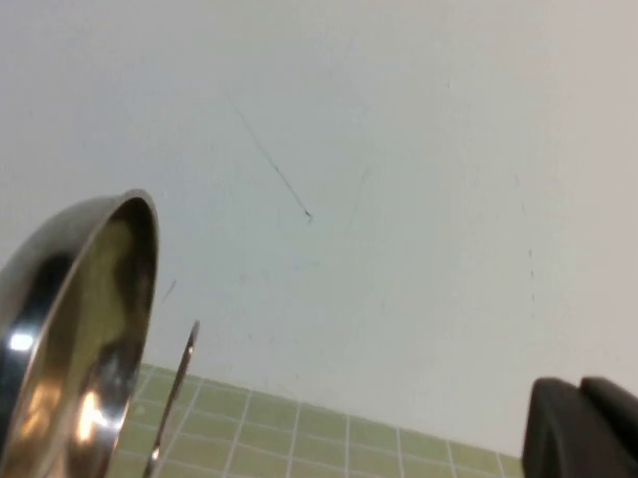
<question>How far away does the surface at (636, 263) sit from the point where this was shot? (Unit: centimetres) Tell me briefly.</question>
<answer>Looks like 54.9cm.</answer>
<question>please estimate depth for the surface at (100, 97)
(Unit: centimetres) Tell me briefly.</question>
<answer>That's 54.5cm.</answer>
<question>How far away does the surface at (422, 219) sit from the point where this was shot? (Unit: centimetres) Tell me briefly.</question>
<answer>55.3cm from the camera.</answer>
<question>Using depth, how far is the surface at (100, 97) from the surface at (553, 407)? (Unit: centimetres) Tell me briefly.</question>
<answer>It comes to 51.7cm.</answer>
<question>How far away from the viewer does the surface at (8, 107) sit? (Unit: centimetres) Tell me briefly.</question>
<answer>Around 55.7cm.</answer>
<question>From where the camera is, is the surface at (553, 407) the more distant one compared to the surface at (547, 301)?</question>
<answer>no</answer>
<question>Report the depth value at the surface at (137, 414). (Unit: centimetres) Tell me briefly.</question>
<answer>The depth is 52.9cm.</answer>
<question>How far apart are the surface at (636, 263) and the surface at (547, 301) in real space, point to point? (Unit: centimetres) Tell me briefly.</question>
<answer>Around 8.0cm, point to point.</answer>
